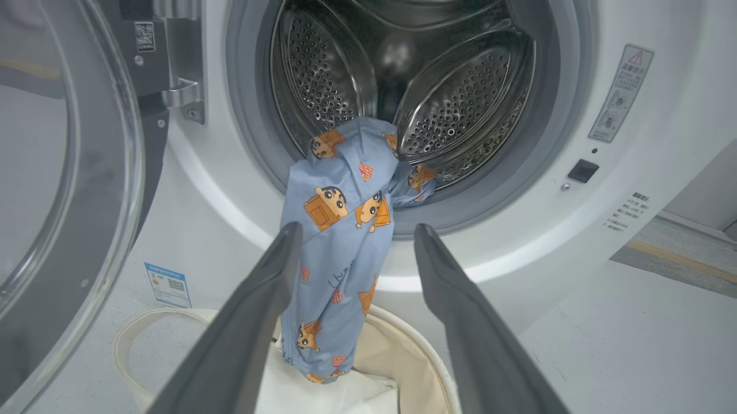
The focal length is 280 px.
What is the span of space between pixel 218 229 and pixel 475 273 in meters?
0.338

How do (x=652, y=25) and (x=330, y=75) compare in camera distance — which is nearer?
(x=652, y=25)

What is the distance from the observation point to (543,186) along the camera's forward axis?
29.8 centimetres

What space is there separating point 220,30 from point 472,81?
0.463 meters

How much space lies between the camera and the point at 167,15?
8.33 inches

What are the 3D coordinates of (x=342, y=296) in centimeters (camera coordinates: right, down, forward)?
(-3.1, 11.5, 33.4)

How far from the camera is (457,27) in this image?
1.654 feet

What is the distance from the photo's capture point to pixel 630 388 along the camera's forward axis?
0.649 meters

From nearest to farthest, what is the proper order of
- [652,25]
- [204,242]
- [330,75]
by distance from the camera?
[652,25] < [204,242] < [330,75]

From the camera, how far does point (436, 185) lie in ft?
1.281

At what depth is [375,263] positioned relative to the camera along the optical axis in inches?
13.48

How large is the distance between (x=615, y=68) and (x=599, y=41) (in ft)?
0.098

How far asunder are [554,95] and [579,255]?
0.634ft

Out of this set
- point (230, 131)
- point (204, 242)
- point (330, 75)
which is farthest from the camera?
point (330, 75)

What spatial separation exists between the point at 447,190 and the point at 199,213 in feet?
1.046

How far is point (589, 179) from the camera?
284mm

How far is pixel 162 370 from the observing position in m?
0.435

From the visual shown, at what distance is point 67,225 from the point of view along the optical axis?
18.3cm

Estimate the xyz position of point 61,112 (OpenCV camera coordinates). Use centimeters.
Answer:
(-18.7, -5.4, 15.9)

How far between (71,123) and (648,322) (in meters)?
1.371

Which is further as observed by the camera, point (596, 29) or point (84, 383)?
point (84, 383)

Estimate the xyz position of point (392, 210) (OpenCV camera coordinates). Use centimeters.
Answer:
(3.2, 1.3, 38.1)

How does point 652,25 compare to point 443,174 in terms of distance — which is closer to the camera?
point 652,25
